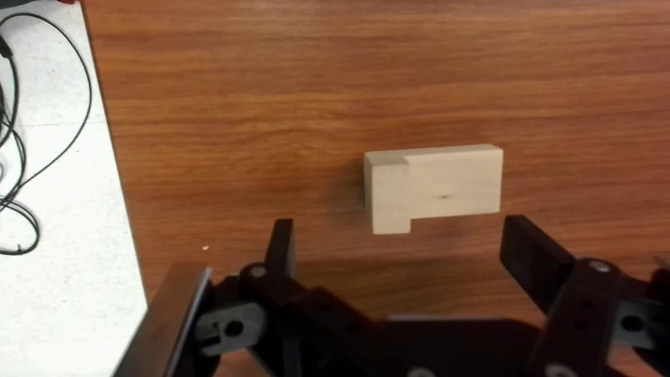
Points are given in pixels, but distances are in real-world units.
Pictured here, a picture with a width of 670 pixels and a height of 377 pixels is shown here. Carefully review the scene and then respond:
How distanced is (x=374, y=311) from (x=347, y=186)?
72 mm

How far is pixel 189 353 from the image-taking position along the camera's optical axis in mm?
85

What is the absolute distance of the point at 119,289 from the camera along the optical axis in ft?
3.431

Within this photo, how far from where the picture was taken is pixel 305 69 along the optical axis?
0.171m

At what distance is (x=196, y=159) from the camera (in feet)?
0.597

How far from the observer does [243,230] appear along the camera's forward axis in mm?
193

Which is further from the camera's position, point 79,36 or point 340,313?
point 79,36

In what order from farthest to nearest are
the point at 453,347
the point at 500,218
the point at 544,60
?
the point at 500,218, the point at 544,60, the point at 453,347

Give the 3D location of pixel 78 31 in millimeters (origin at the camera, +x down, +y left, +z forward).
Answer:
(-354, 572, 854)

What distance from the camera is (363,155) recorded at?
18.3 cm

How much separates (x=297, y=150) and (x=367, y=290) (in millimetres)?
84

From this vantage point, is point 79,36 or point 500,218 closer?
point 500,218

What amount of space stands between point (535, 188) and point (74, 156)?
105.5 centimetres

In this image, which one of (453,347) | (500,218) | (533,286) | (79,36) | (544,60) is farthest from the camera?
(79,36)

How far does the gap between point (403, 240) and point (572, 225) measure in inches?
3.39

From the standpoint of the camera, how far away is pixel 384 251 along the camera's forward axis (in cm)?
19.9

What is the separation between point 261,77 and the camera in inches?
6.73

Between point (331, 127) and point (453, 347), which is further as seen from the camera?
point (331, 127)

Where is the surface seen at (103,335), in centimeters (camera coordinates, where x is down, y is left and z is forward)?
(40.9, 65.5, 108.3)

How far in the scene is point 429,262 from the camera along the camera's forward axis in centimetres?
20.1

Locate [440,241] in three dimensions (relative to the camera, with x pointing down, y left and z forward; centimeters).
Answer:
(2.7, -5.4, 19.8)

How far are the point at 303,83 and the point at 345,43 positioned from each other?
0.082ft

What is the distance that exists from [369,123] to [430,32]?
1.83 inches
